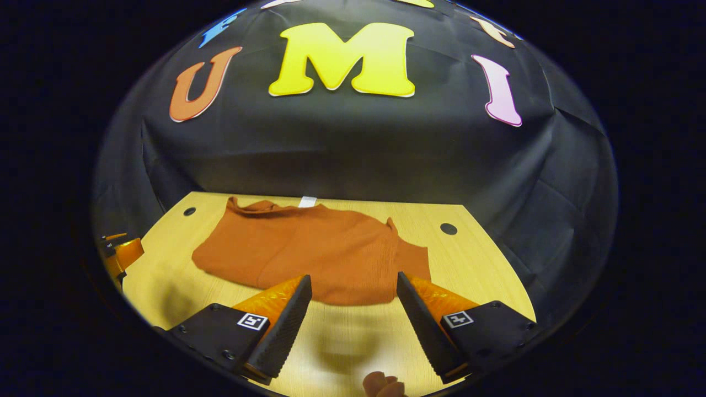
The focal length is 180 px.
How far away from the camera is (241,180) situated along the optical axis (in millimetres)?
509

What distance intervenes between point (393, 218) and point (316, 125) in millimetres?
369

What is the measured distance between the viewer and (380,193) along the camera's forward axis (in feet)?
1.88

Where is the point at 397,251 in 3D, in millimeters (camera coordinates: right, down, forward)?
(102, 128, 388)

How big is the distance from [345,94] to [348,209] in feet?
1.25

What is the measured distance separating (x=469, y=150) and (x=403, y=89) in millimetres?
302

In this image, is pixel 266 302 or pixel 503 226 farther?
pixel 503 226

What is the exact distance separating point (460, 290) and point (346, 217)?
0.36 metres

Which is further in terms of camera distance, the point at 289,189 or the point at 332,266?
the point at 289,189

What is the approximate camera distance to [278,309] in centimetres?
8.6

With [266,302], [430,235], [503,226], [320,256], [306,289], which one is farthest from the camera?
[503,226]

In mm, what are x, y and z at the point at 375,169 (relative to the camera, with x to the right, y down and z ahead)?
(64, -111, 502)

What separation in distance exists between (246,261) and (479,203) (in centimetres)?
82.6

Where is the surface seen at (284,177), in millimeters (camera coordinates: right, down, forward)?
(-211, -89, 512)

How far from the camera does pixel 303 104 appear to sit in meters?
0.36

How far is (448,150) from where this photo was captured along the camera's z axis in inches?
18.09

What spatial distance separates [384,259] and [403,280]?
229 mm

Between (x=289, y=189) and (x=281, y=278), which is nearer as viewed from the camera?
(x=281, y=278)

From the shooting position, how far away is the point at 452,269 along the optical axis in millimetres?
343

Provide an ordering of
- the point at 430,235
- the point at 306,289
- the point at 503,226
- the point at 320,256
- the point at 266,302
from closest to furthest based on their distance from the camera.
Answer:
the point at 266,302 → the point at 306,289 → the point at 320,256 → the point at 430,235 → the point at 503,226

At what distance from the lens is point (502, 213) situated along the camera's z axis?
640mm

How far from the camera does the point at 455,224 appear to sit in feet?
1.68

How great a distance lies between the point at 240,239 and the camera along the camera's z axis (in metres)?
0.38
